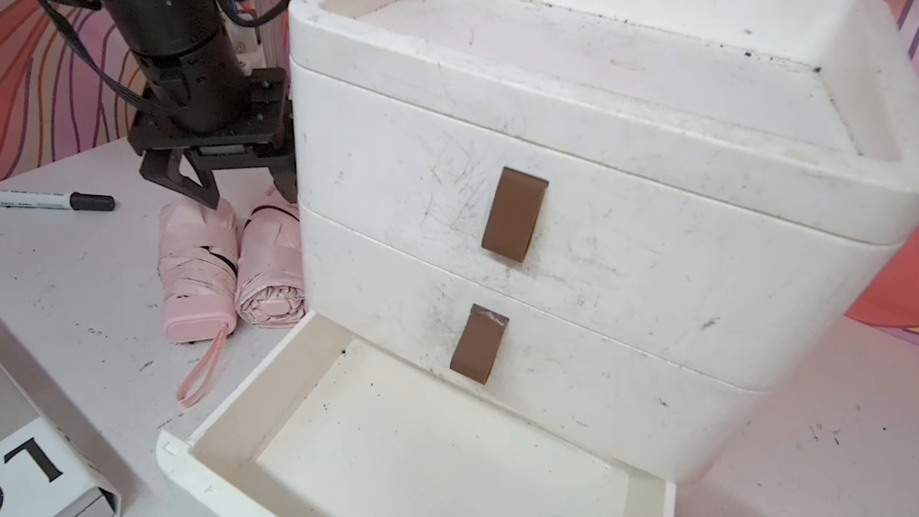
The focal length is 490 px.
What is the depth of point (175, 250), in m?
0.426
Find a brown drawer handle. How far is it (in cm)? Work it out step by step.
Position in the image: (519, 194)
Edges: (501, 255), (526, 173)
Apparent size = √((526 − 501)² + (255 − 173)²) = 86 px
True size ≈ 3.7 cm
Depth = focal length × true size / apparent size = 490 × 3.7 / 86 = 21.1 cm
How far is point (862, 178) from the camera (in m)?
0.165
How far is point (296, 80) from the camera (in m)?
0.249
